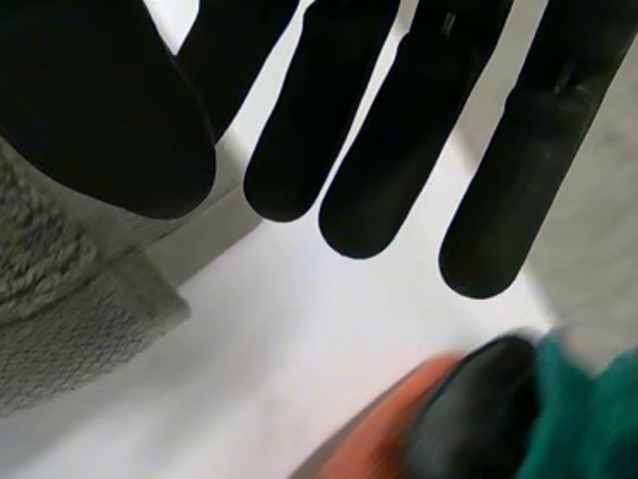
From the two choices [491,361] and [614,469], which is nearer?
[614,469]

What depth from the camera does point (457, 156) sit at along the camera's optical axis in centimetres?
57.4

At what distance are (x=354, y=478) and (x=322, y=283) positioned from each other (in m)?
0.128

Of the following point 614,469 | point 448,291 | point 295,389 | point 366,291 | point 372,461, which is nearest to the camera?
point 614,469

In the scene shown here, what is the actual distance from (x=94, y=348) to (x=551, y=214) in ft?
1.535

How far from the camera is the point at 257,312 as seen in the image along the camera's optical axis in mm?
283

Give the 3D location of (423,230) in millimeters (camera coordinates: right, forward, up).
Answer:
(68, 453, 6)

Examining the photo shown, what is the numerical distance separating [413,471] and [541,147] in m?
0.123

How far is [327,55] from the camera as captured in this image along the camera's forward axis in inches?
5.34

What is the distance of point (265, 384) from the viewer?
0.269 m

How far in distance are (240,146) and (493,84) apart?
330mm

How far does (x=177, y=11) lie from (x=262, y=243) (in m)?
0.123

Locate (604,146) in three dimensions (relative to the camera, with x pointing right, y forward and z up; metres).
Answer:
(0.226, 0.554, 0.073)

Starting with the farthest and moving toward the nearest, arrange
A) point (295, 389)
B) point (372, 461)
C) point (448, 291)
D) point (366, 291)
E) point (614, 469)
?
1. point (448, 291)
2. point (366, 291)
3. point (295, 389)
4. point (372, 461)
5. point (614, 469)

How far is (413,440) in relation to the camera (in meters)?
0.230

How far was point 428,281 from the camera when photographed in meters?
0.425

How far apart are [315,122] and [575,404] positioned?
0.162 metres

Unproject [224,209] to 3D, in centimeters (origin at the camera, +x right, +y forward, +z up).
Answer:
(-4.1, 29.4, 1.3)

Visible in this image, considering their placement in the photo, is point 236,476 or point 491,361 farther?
point 491,361

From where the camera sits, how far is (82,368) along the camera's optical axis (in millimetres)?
200

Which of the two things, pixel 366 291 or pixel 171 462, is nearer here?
pixel 171 462

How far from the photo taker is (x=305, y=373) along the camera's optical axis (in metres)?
0.291

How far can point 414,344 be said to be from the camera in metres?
0.378
